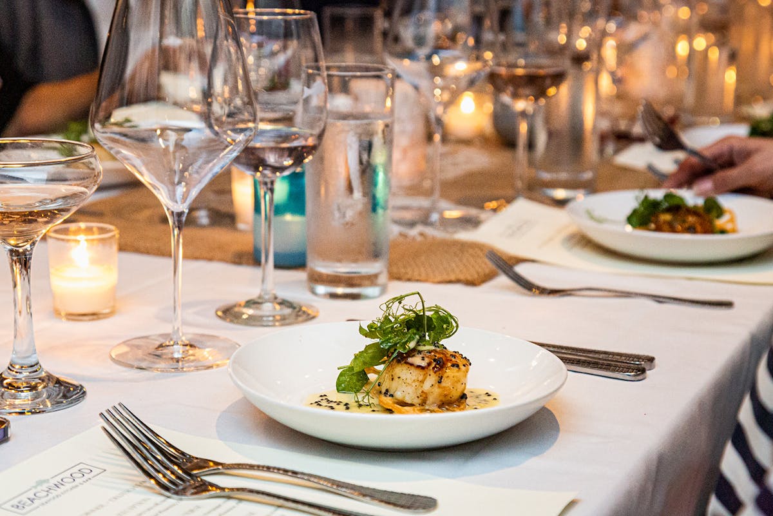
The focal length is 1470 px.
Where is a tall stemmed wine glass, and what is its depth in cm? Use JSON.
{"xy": [279, 134], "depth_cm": 98.4}
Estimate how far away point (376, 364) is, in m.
0.82
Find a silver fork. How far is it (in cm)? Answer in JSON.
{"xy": [608, 292], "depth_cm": 108.4}
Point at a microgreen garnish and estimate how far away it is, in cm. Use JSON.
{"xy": [395, 338], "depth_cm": 81.4}
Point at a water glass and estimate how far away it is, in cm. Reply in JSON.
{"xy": [350, 186], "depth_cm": 105.1}
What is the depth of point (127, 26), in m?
0.86
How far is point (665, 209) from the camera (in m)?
1.20
